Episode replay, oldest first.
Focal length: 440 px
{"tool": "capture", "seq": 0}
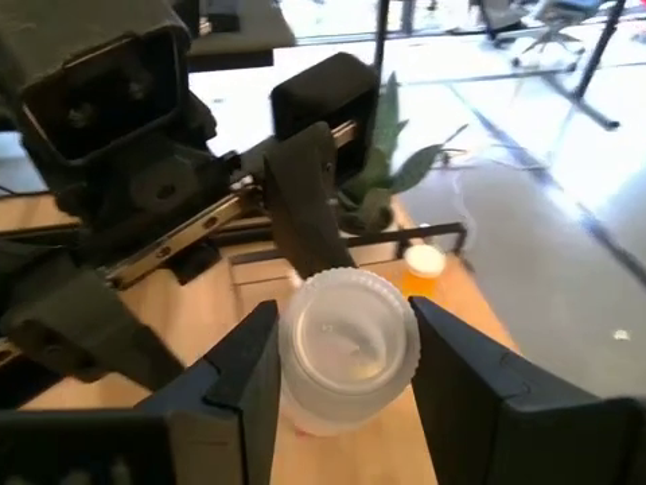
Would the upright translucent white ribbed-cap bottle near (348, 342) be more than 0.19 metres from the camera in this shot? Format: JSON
{"estimate": false}
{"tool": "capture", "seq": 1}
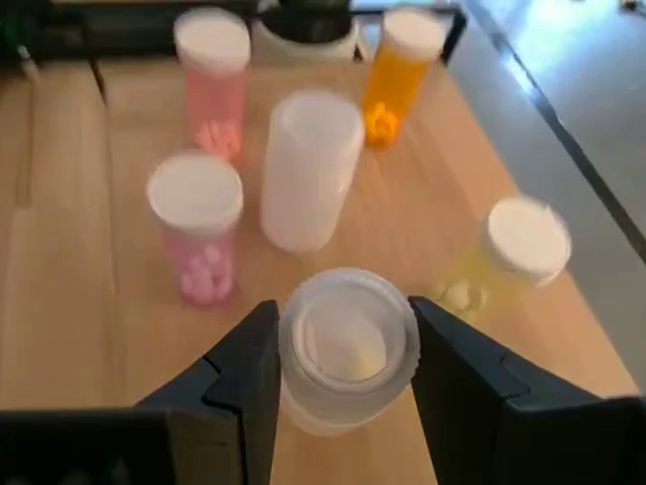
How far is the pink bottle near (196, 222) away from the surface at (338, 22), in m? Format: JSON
{"estimate_m": 0.34}
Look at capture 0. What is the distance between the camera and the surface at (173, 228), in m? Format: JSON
{"estimate_m": 0.16}
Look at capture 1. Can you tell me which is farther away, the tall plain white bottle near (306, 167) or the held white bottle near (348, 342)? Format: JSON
{"estimate": "tall plain white bottle"}
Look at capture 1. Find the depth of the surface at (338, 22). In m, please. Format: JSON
{"estimate_m": 0.39}
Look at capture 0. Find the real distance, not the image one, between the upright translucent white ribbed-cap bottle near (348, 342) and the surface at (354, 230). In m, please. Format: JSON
{"estimate_m": 0.44}
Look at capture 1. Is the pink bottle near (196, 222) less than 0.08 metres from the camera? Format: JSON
{"estimate": false}
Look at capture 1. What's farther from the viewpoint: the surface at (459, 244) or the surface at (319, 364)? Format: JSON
{"estimate": "surface at (459, 244)"}
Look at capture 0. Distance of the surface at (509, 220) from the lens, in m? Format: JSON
{"estimate_m": 2.06}
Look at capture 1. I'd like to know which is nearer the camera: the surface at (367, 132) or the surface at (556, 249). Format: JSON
{"estimate": "surface at (556, 249)"}
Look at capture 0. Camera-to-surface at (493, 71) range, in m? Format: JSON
{"estimate_m": 3.25}
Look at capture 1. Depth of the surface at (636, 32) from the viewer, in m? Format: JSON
{"estimate_m": 2.41}
